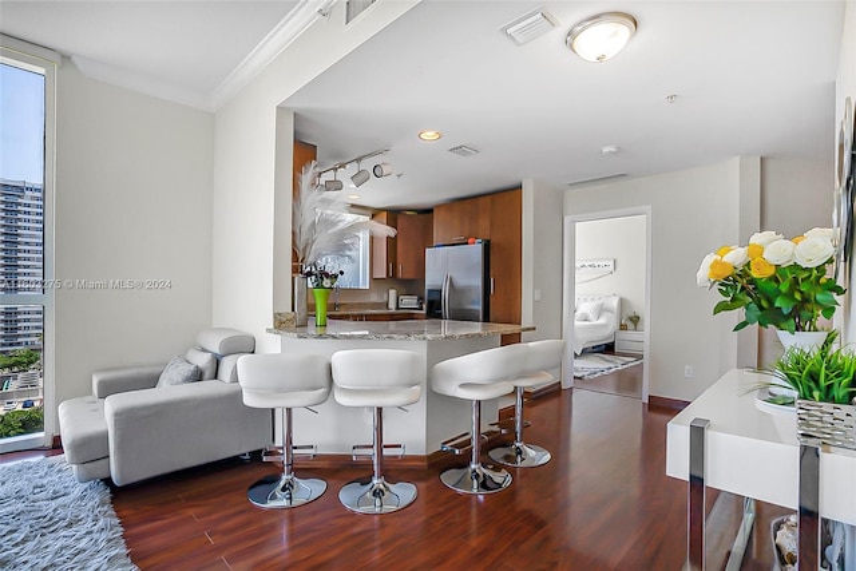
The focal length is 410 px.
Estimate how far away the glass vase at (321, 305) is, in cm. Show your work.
Edge pixels: (321, 287), (321, 327)
True size ≈ 28.4 cm
Size in pixels = 327 - 287 = 40 px
Depth = focal length × true size / size in pixels = 410 × 28.4 / 40 = 291.1 cm
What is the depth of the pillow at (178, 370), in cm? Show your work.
Edge pixels: (158, 377), (200, 371)
True size ≈ 29.9 cm
Size in pixels = √((200 - 158)² + (377 - 371)²) = 42 px
Depth = focal length × true size / size in pixels = 410 × 29.9 / 42 = 291.9 cm
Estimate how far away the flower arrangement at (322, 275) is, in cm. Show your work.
Edge pixels: (300, 272), (343, 276)
True size ≈ 29.8 cm
Size in pixels = √((343 - 300)² + (276 - 272)²) = 43 px
Depth = focal length × true size / size in pixels = 410 × 29.8 / 43 = 284.1 cm
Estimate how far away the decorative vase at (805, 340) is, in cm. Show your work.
Edge pixels: (776, 333), (827, 334)
True size ≈ 17.4 cm
Size in pixels = √((827 - 776)² + (334 - 333)²) = 51 px
Depth = focal length × true size / size in pixels = 410 × 17.4 / 51 = 139.9 cm
